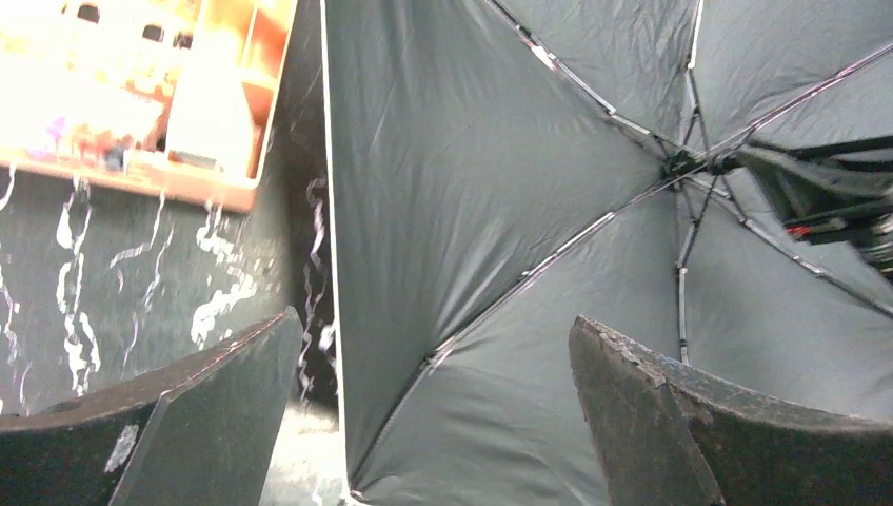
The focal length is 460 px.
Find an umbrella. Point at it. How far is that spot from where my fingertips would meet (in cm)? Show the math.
Where the fingertips would meet: pixel (431, 311), depth ~ 14.9 cm
Umbrella: pixel (596, 169), depth ~ 59.2 cm
Forward = object depth - fingertip depth = 59.2 - 14.9 = 44.3 cm
Right of the fingertips ~ 20.8 cm
Down from the fingertips ~ -13.3 cm
Distance = sqrt(forward**2 + right**2 + down**2) = sqrt(44.3**2 + 20.8**2 + (-13.3)**2) = 50.7 cm
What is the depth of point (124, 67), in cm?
32.5
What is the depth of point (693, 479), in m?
0.07
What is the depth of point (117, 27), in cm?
37.5
